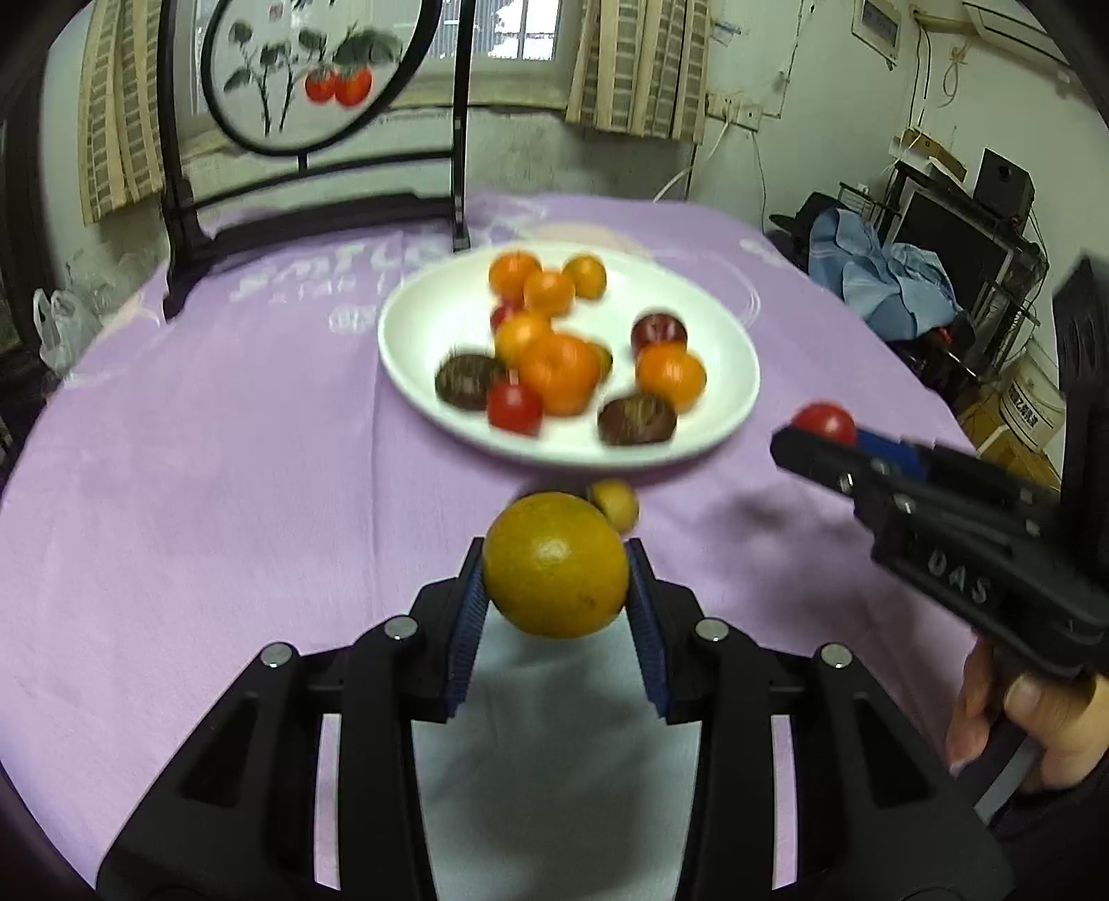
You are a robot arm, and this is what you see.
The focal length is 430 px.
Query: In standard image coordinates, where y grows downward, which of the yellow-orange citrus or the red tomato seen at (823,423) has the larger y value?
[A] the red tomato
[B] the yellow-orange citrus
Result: [B]
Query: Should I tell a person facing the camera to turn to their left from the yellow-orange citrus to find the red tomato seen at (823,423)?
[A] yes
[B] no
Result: [A]
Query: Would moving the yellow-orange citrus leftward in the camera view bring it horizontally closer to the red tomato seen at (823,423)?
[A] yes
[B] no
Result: [B]
